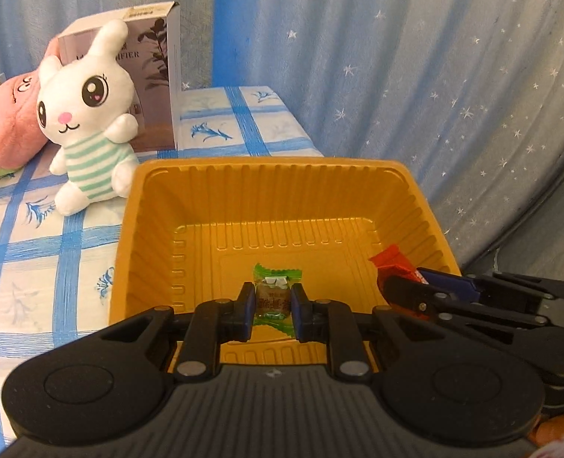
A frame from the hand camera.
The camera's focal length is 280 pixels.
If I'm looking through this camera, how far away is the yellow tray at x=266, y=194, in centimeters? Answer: 26.8 cm.
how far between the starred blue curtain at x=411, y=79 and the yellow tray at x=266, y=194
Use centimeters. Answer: 42.0 cm.
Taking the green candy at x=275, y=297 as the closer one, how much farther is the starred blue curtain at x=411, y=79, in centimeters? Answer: 30.6 cm.
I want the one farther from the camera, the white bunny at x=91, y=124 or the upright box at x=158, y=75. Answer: The upright box.
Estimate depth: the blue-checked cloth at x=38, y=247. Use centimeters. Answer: 22.0 cm.
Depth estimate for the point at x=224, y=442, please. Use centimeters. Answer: 3.9 cm.
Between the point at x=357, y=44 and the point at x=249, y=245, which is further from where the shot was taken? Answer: The point at x=357, y=44.
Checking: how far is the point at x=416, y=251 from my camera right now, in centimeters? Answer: 25.1 cm.
